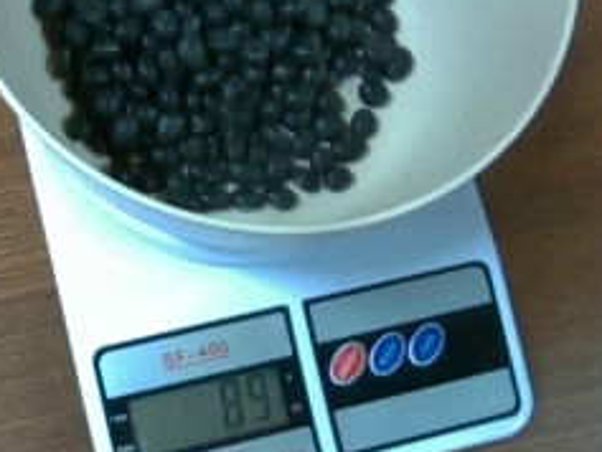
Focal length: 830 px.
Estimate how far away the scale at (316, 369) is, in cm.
28.8
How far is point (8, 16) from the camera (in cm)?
24.1
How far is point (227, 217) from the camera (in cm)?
26.3
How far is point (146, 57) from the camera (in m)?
0.259
